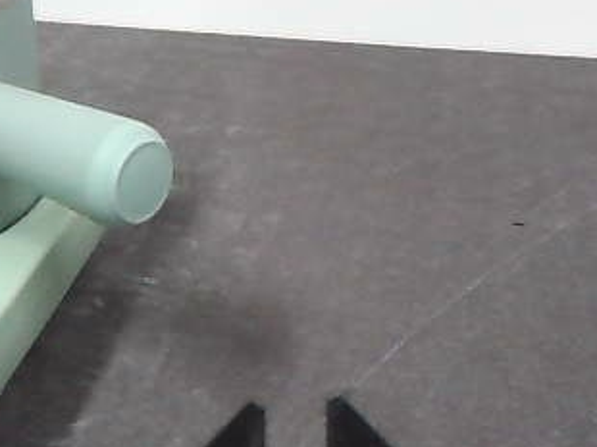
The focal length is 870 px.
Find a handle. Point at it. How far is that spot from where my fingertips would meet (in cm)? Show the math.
Where the fingertips would meet: at (299, 431), depth ~ 12.3 cm
Handle: at (91, 158), depth ~ 24.0 cm
Ahead = object depth - fingertip depth = 24.0 - 12.3 = 11.7 cm
Right of the fingertips ~ -5.7 cm
Down from the fingertips ~ -4.7 cm
Total distance = sqrt(ahead**2 + right**2 + down**2) = sqrt(11.7**2 + (-5.7)**2 + (-4.7)**2) = 13.8 cm
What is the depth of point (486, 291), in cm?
40.4
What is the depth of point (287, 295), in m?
0.40
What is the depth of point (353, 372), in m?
0.35
